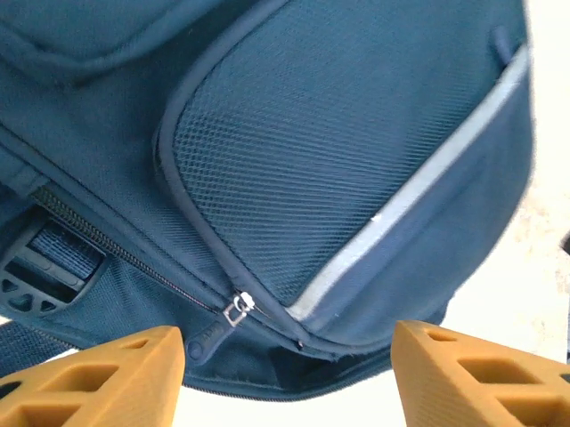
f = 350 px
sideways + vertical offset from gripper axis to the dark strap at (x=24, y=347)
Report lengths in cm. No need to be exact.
left: 12, then down: 5

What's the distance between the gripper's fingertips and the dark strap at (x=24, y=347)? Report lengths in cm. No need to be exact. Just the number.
13

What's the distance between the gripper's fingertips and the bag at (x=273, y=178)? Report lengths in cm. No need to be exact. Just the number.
6

